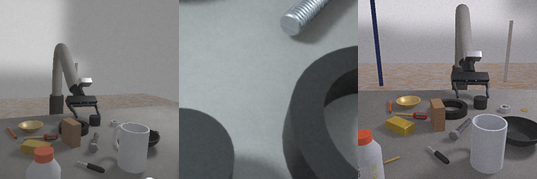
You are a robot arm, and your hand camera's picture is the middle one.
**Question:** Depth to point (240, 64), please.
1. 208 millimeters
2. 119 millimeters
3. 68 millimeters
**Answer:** 1.

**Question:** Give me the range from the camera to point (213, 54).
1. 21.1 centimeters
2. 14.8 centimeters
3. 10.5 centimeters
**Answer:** 1.

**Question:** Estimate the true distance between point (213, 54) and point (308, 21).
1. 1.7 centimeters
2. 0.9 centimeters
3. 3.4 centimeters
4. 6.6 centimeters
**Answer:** 4.

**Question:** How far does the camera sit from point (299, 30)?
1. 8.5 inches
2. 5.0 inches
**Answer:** 1.

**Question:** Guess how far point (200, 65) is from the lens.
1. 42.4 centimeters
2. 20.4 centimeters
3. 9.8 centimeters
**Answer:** 2.

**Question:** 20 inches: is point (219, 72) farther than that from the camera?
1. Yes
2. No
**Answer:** 2.

